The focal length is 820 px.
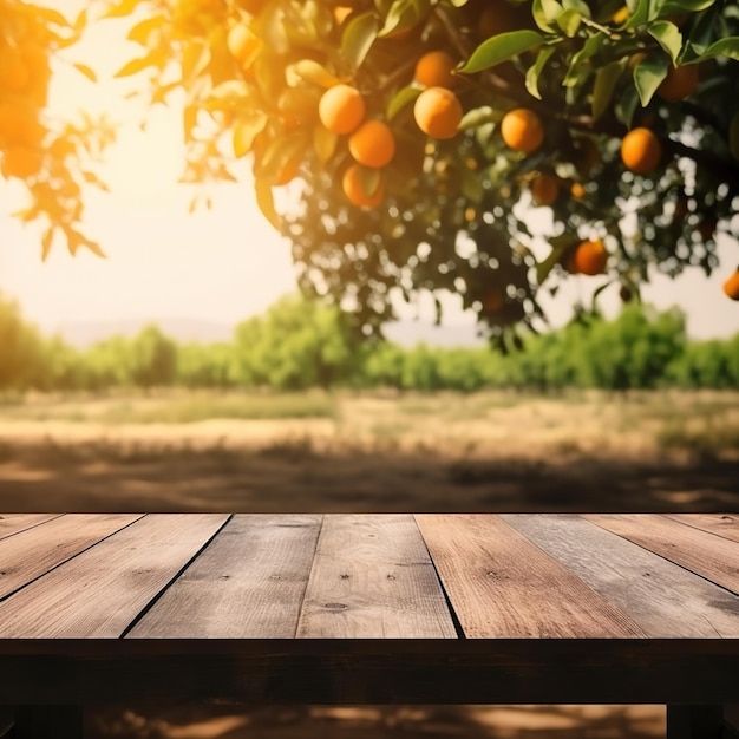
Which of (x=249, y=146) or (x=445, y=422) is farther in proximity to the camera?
(x=445, y=422)

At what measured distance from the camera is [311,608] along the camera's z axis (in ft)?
3.23

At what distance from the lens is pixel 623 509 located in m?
6.65

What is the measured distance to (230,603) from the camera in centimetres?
100

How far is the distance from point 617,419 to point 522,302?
6.77 m

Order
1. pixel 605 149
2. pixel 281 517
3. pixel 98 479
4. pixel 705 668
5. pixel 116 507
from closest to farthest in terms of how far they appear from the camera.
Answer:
pixel 705 668, pixel 281 517, pixel 605 149, pixel 116 507, pixel 98 479

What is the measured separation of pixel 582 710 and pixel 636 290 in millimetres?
1674

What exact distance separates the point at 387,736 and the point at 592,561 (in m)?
2.07

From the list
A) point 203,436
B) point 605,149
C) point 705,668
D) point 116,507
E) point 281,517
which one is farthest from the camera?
point 203,436

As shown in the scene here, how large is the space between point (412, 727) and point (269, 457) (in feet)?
20.8

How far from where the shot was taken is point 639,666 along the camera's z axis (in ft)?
2.86

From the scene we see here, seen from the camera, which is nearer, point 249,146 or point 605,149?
point 249,146

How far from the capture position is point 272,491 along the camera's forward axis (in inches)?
304

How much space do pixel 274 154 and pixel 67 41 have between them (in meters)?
0.61

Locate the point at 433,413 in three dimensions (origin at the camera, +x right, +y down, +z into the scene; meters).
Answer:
(0.79, 0.55, 10.17)

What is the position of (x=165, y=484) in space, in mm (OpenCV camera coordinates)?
(-1985, 1122, 8031)

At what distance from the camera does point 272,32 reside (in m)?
1.20

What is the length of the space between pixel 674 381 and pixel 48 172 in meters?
8.99

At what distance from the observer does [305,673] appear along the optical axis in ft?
2.85

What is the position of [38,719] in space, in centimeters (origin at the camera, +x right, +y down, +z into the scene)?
(-52, 55, 128)

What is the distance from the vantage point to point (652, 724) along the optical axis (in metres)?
3.12

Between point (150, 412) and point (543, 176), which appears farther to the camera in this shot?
point (150, 412)

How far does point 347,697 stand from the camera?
873mm
